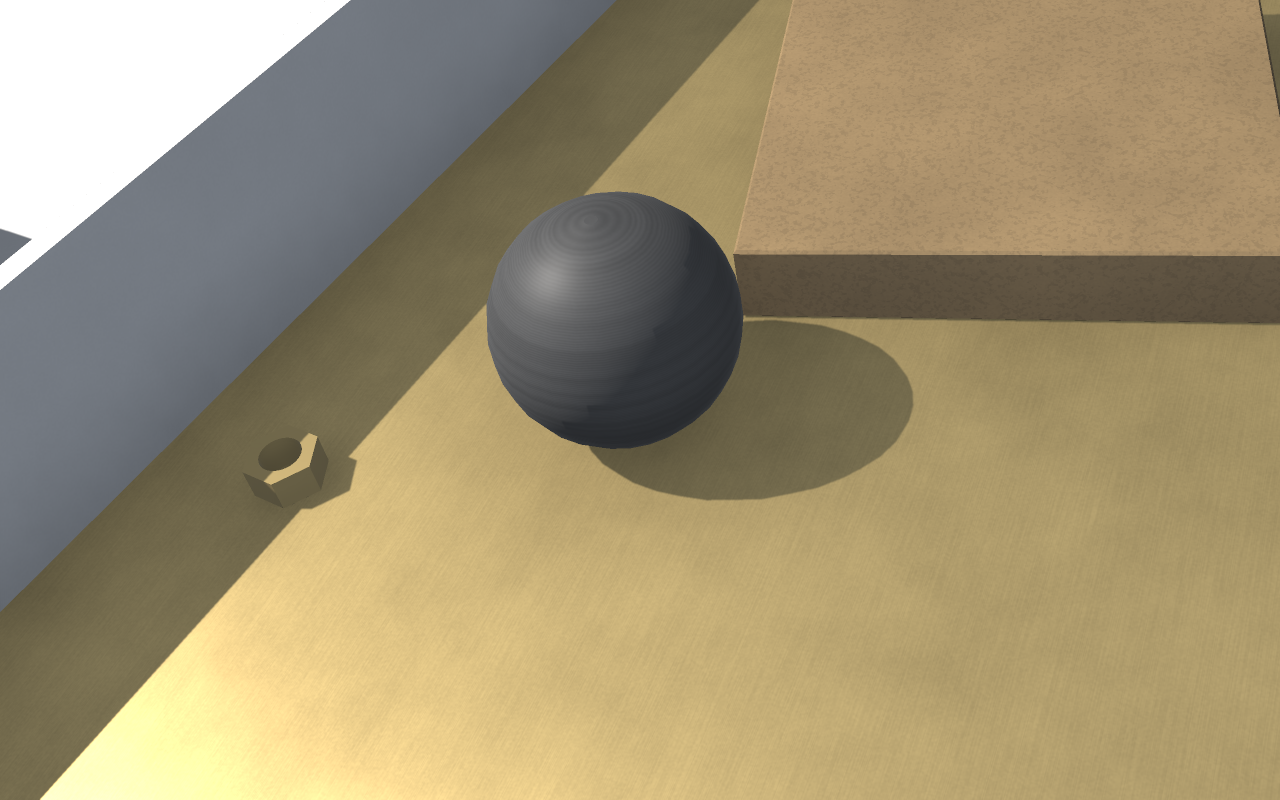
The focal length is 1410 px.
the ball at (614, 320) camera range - 33.5 centimetres.
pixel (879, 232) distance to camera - 38.9 centimetres.
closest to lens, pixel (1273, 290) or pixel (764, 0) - Pixel (1273, 290).
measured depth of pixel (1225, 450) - 34.8 centimetres.
